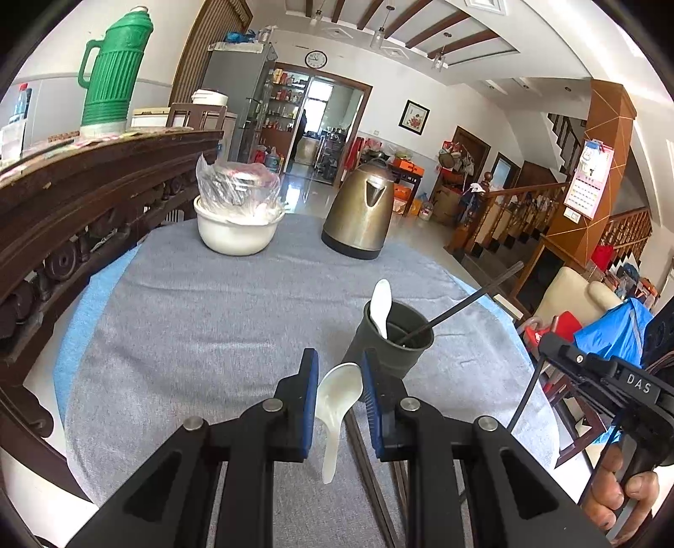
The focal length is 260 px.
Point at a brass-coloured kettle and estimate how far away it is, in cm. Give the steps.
Pixel: (358, 211)
Edges: (334, 197), (391, 216)
Span in pixels = √((391 - 334)² + (216 - 197)²) = 60 px
Physical span ≈ 14.0 cm
Distance from the camera = focal length × physical span / span in pixels = 260 × 14.0 / 60 = 60.7 cm
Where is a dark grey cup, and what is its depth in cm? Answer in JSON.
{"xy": [392, 346], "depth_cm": 23.1}
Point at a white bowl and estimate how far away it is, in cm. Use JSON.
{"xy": [236, 236], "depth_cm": 42.0}
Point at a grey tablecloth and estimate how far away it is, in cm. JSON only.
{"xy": [190, 316], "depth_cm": 30.3}
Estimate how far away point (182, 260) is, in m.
0.393
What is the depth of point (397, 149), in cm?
412.4
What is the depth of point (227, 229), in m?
0.406
